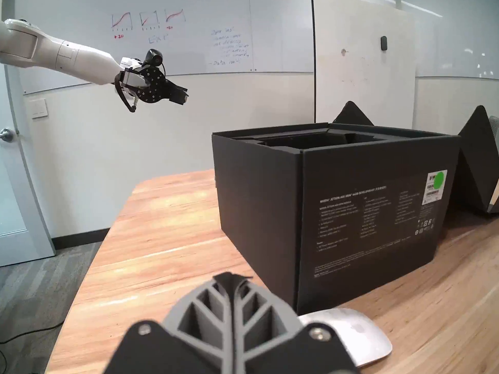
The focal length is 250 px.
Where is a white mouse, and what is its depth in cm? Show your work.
Pixel: (365, 341)
Edge pixels: (322, 310), (382, 357)
Span in pixels = √((382 - 322)² + (357 - 310)²) = 76 px
Real span ≈ 5.9 cm
Depth = focal length × real span / span in pixels = 250 × 5.9 / 76 = 19.4 cm
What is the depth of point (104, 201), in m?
2.02
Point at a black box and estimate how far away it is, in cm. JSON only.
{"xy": [333, 209], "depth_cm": 18.8}
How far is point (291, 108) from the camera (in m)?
2.17
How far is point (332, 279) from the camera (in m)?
0.22
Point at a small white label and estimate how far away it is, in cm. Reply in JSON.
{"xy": [434, 191], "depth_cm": 23.1}
